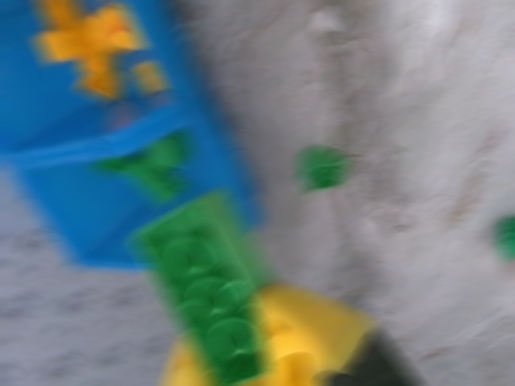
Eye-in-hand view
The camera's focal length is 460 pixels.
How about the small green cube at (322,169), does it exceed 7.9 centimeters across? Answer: Nope.
